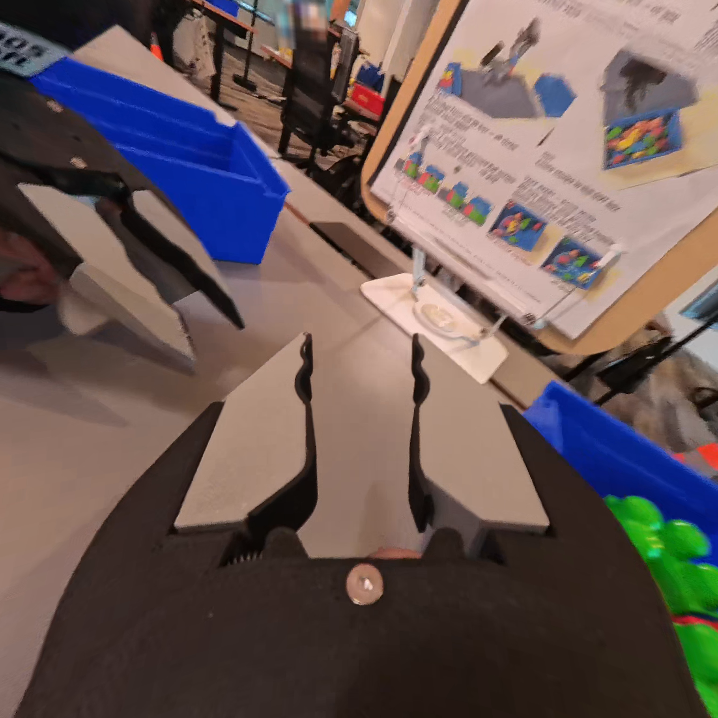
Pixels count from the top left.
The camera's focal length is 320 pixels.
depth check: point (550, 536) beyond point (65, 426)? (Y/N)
N
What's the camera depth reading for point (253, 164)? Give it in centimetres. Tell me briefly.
Seen from the camera, point (253, 164) lies at a depth of 42.4 cm.
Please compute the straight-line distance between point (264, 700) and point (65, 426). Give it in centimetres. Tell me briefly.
The 3D distance between point (264, 700) and point (65, 426) comes to 23.3 cm.
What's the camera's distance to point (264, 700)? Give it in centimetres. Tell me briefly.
Along the camera's viewing axis, point (264, 700) is 3.8 cm out.
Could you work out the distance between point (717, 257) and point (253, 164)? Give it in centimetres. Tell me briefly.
The straight-line distance between point (717, 257) and point (253, 164) is 49.3 cm.
